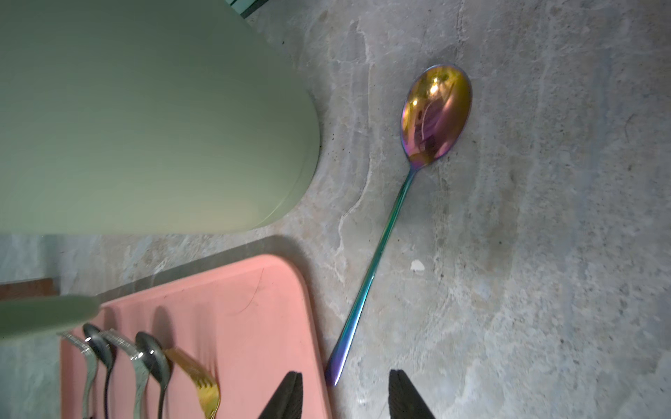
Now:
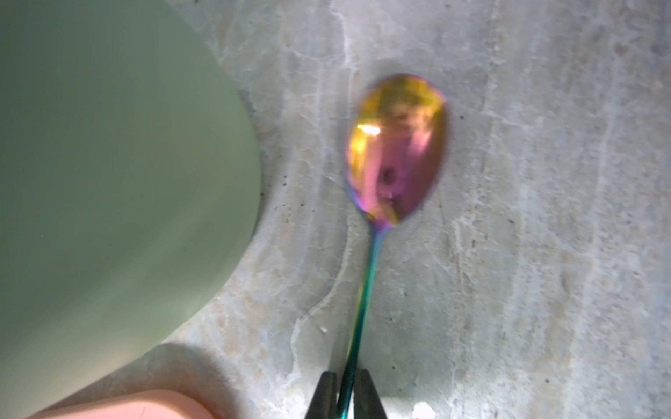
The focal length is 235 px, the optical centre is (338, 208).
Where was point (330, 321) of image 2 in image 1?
[360, 215]
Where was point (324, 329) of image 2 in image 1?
[356, 220]
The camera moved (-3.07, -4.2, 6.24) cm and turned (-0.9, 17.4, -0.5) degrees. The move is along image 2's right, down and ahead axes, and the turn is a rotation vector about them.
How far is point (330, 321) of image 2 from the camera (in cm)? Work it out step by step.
Same point in image 1: (360, 215)
Lens distortion: small, but non-square pixels can throw off triangulation
Depth by eye ≈ 9.8 cm
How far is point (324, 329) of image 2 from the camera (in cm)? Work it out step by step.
Same point in image 1: (356, 220)
Lens distortion: small, but non-square pixels can throw off triangulation
Depth by eye ≈ 9.9 cm
